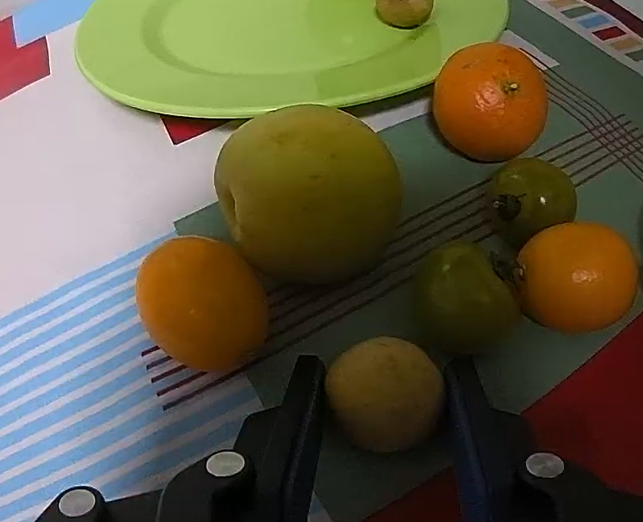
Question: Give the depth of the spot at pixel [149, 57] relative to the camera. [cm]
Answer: Close to 20.7 cm.

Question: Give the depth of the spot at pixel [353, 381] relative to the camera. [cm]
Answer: Close to 10.6 cm.

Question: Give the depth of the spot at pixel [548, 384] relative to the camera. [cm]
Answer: Close to 12.5 cm.

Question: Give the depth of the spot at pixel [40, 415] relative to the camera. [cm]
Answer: Close to 12.8 cm.

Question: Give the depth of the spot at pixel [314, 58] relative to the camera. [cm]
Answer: Close to 20.9 cm.

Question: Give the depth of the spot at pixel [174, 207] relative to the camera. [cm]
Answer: Close to 17.0 cm.

